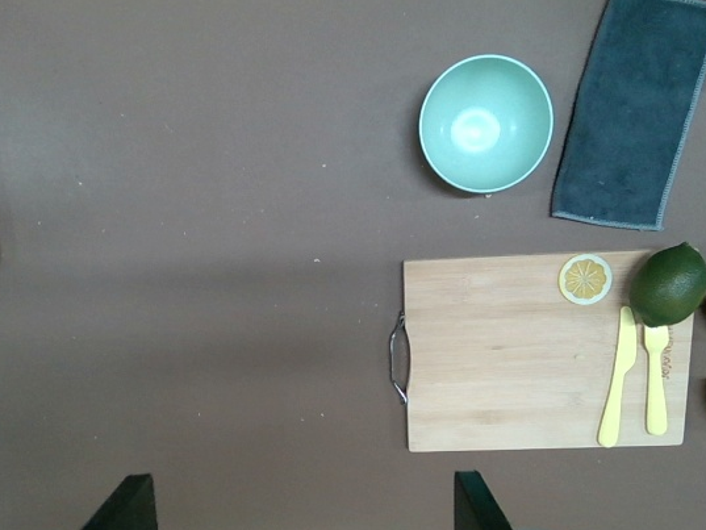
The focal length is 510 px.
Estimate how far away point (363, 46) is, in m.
0.548
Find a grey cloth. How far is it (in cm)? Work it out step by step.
Pixel: (642, 82)
Opposite edges: (579, 91), (688, 124)
Apparent size = sqrt((688 - 579)^2 + (124 - 91)^2) = 114 px
Actual size ≈ 12.4 cm
Depth = focal length * actual size / apparent size = 510 * 12.4 / 114 = 55.5 cm
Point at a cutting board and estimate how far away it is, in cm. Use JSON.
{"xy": [510, 359], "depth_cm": 60.0}
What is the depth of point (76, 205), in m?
0.597
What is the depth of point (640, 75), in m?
0.536
